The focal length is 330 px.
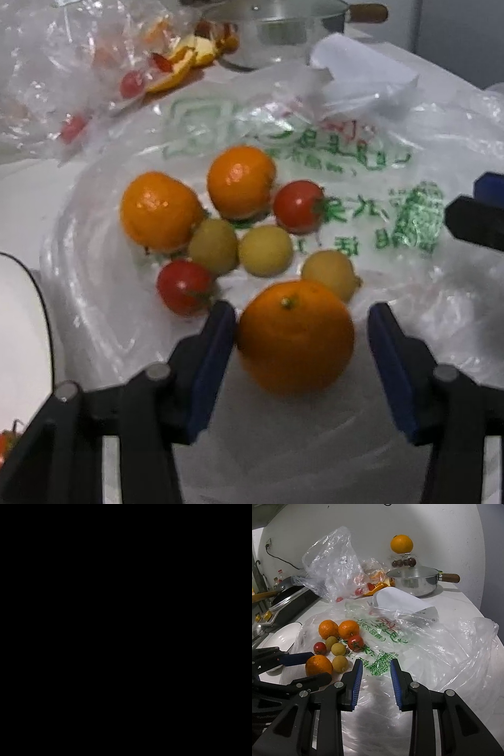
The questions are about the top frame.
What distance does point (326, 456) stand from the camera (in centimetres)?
10.6

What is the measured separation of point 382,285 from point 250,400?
80mm

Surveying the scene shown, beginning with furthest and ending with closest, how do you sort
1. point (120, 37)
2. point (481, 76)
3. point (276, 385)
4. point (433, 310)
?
point (481, 76) > point (120, 37) > point (433, 310) > point (276, 385)

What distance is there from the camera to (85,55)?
0.230 meters

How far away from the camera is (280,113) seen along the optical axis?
0.548 ft

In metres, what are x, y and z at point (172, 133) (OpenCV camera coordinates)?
(-0.048, -0.067, 0.176)

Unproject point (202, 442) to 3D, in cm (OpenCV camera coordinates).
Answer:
(-2.2, 7.7, 11.5)

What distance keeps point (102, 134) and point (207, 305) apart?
21.0 centimetres

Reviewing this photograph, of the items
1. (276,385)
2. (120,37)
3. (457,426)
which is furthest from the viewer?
(120,37)

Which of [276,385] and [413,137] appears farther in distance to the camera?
[413,137]

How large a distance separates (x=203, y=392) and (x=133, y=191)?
10.6 cm

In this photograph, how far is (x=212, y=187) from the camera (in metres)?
0.165

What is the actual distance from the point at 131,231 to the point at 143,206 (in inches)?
0.55

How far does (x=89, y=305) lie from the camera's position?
112mm

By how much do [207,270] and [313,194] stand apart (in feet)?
0.212

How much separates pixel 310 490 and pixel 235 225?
0.449 feet

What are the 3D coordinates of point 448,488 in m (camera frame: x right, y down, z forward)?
(0.033, 0.044, 0.039)

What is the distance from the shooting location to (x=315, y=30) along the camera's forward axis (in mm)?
269

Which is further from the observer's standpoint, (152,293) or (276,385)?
(152,293)

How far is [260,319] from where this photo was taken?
0.357 feet

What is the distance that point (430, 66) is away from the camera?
302 mm

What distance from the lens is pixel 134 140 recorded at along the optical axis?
16.7cm

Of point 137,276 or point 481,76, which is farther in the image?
point 481,76
